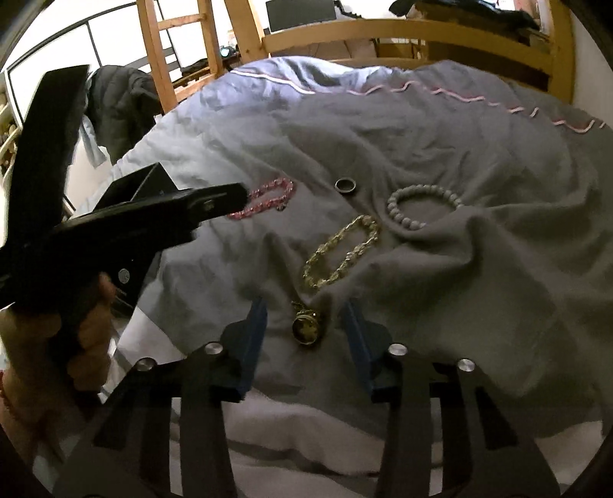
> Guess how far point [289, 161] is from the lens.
Roughly 25.8 cm.
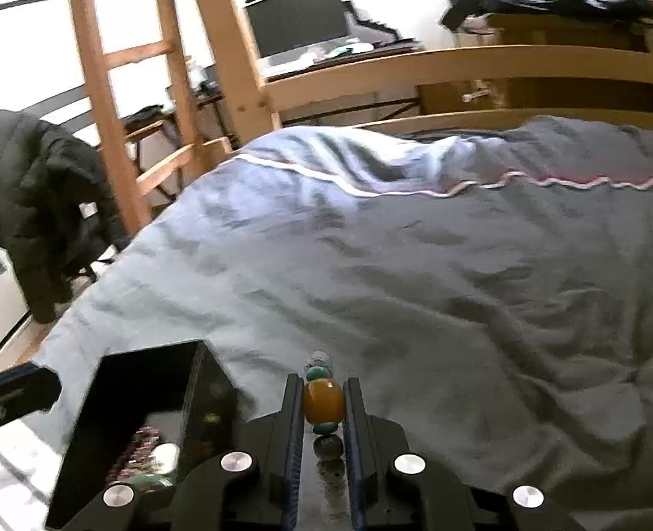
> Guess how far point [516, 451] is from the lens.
Roughly 21.2 cm.
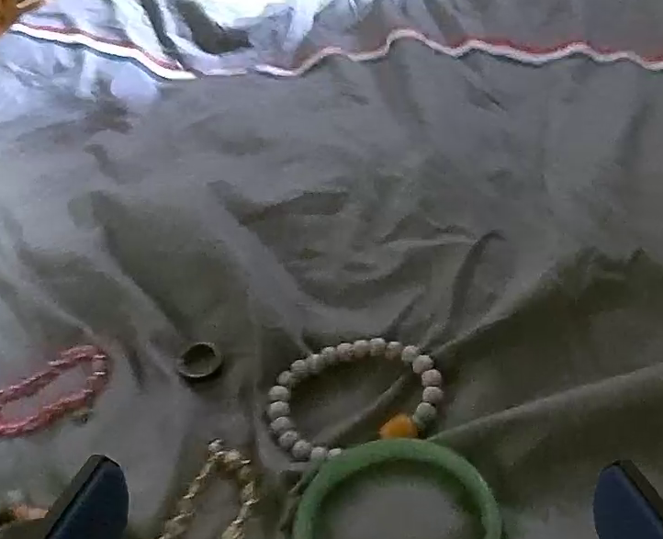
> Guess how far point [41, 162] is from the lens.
Roughly 42.3 cm.
